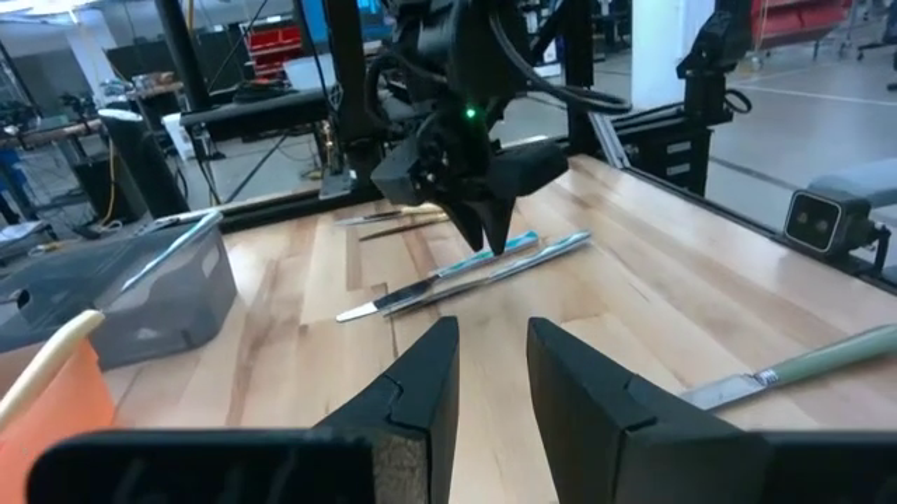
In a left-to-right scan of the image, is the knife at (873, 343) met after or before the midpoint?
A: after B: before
A: after

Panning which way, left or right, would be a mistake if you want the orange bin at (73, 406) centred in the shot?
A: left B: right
B: right

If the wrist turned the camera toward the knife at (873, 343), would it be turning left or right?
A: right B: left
A: right

